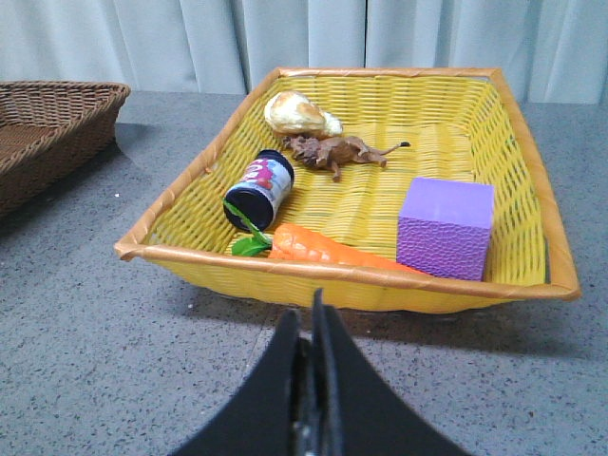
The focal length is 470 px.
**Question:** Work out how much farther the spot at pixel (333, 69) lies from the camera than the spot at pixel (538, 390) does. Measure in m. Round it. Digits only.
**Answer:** 0.31

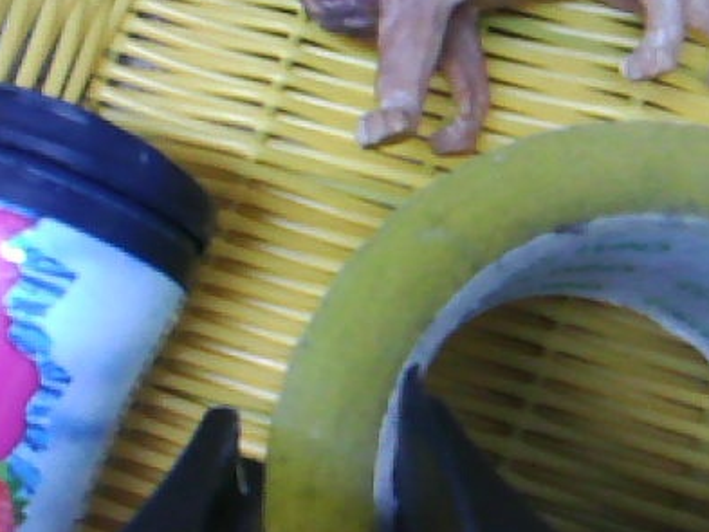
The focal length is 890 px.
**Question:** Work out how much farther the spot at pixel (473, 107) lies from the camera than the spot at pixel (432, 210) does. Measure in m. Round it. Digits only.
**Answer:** 0.07

